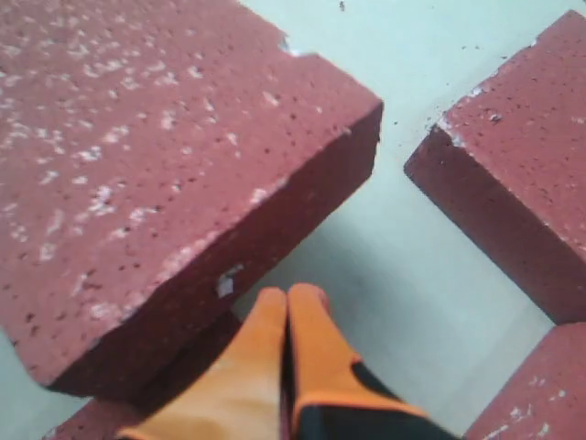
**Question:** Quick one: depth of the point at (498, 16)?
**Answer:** 285 mm.

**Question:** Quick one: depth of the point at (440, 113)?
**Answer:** 255 mm.

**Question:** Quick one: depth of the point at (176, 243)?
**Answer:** 104 mm.

